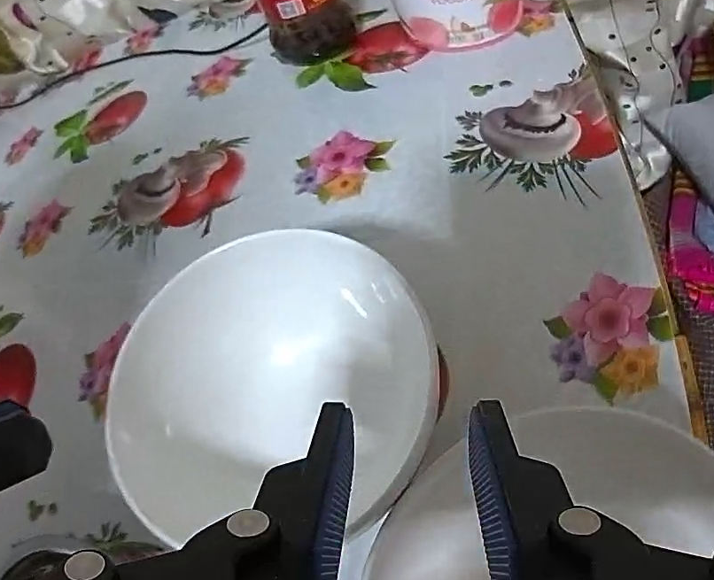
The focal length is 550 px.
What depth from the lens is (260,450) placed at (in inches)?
7.54

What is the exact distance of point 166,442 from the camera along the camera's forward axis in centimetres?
17.5

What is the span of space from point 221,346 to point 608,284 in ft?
0.517

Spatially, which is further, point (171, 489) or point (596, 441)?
point (171, 489)

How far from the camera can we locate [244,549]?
0.074 m

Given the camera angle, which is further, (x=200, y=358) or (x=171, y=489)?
(x=200, y=358)

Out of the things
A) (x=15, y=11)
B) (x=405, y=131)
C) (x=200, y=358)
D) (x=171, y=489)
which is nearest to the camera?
(x=171, y=489)

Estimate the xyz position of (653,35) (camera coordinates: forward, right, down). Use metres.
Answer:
(0.418, 0.275, -0.241)

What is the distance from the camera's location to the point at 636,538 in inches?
2.68

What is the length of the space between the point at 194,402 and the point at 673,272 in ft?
1.442

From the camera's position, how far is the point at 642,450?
0.127 m

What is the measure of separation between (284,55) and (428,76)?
0.371 feet

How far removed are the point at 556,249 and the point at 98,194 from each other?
31.5 centimetres

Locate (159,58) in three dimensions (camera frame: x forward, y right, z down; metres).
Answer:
(0.461, -0.191, -0.216)

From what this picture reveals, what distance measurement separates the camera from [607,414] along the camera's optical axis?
13.2 centimetres

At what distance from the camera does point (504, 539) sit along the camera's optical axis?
0.258 feet

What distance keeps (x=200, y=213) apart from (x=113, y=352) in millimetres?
97

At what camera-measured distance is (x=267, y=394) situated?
197 mm

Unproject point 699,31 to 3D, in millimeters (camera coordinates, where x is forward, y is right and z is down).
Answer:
(421, 338, -260)

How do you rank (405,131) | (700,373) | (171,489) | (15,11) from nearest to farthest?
(171,489) < (405,131) < (700,373) < (15,11)

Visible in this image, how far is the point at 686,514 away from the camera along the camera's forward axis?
0.120 metres

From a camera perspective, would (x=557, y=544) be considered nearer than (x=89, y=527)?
Yes

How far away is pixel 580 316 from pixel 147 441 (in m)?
0.173
